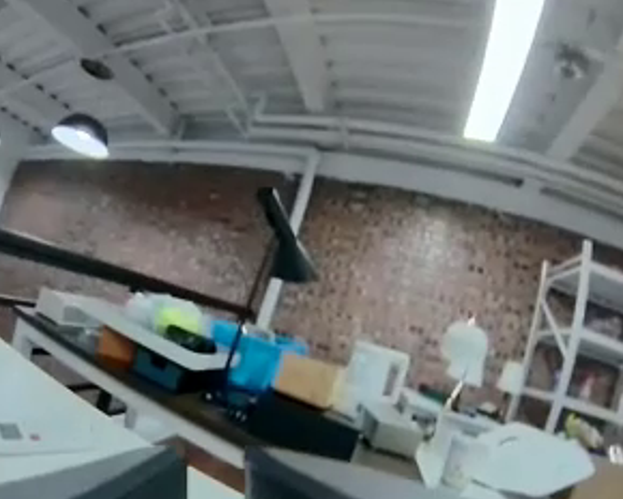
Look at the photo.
Assess if the surface at (484, 267) is at a larger distance from the camera than the white remote control @ (16, 437). Write 1 for yes and 0 for no.
Answer:
1
Estimate depth: the surface at (411, 321). I need it in m.
Answer:
2.57 metres
what is distance between the white remote control @ (16, 437) and the surface at (387, 310)
I need it in m.
Answer:
2.60 metres
Which has the larger distance to the camera, the surface at (441, 121) or the surface at (59, 257)?
Answer:
the surface at (441, 121)
